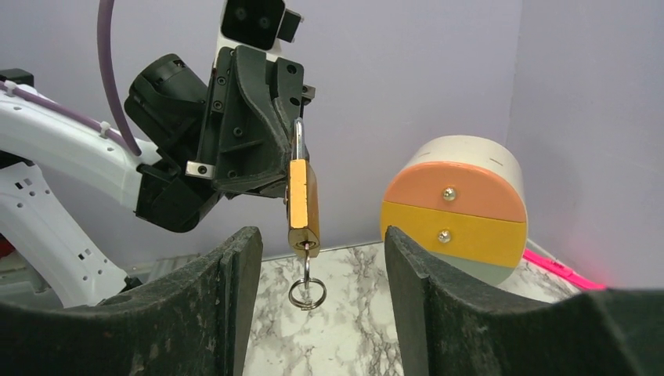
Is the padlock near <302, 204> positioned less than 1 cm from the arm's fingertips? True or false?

false

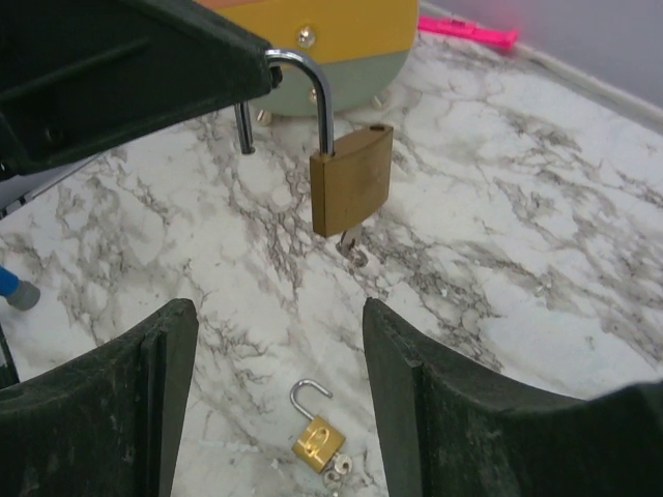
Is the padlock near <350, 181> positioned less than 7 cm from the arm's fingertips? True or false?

true

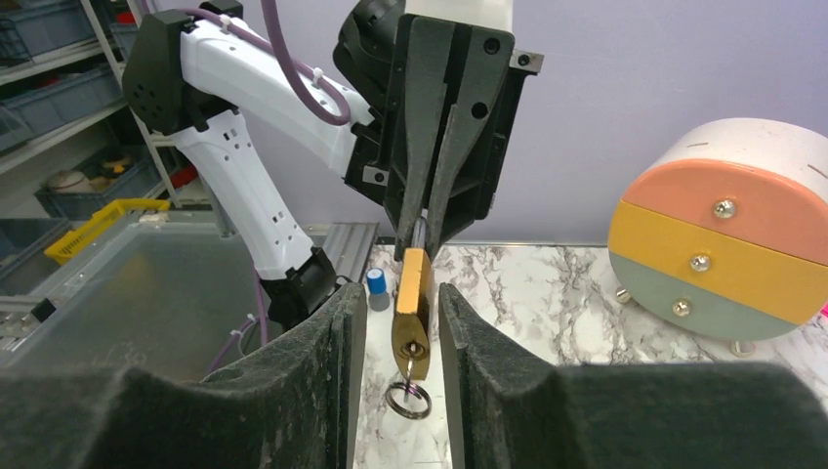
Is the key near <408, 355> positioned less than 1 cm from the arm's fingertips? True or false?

false

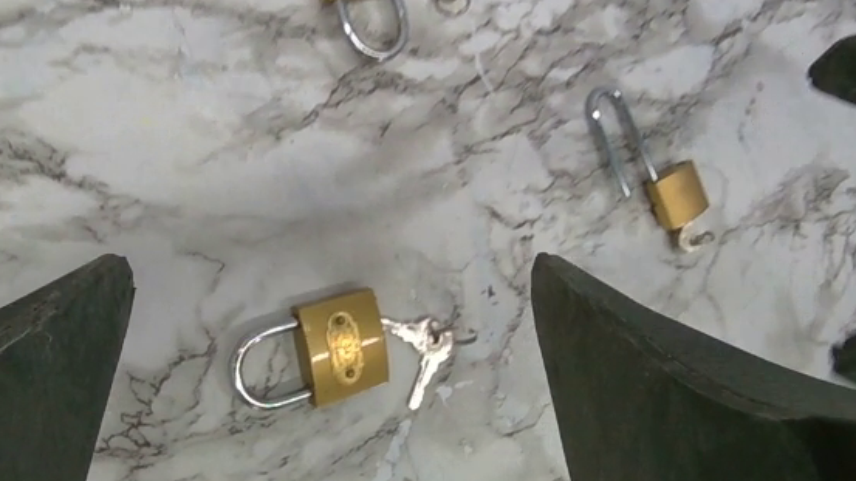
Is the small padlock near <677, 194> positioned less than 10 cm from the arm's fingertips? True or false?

false

